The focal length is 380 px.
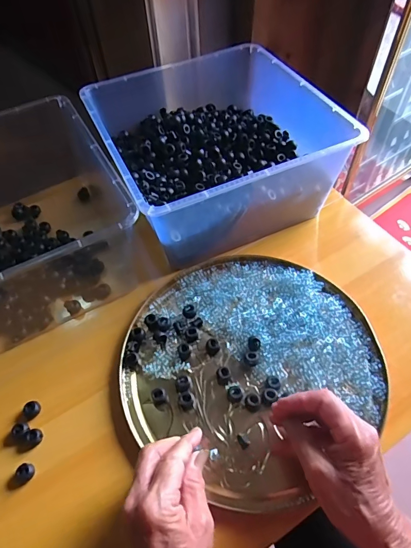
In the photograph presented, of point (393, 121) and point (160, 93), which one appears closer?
point (160, 93)

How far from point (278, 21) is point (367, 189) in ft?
2.055

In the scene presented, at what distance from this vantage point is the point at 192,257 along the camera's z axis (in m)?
0.518

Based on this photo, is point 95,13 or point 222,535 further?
point 95,13

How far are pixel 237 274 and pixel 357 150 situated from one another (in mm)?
564

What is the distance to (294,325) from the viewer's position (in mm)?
458

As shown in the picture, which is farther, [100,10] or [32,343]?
[100,10]

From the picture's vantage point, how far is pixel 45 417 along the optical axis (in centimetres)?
42.5

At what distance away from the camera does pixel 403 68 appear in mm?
785

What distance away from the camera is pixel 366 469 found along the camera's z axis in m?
0.301

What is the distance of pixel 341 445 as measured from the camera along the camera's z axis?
0.314 meters

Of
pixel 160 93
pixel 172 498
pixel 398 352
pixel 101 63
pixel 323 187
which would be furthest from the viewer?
pixel 101 63

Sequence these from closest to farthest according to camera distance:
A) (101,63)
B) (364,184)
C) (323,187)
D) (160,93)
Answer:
(323,187), (160,93), (101,63), (364,184)

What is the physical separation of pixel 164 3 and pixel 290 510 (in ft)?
2.218

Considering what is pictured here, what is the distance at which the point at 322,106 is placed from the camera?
52.4cm

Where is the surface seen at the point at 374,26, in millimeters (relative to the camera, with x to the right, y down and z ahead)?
(299, -438, 670)

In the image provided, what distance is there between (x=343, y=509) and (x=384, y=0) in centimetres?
74.8

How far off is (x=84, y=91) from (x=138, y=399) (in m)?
0.437

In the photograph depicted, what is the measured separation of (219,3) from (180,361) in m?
0.604

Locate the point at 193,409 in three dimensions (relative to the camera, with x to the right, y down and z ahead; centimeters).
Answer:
(-1.3, 14.9, 41.7)

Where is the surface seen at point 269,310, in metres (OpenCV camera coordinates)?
(0.079, 0.045, 0.471)

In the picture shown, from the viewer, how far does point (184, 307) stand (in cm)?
48.1

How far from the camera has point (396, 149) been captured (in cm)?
104.7
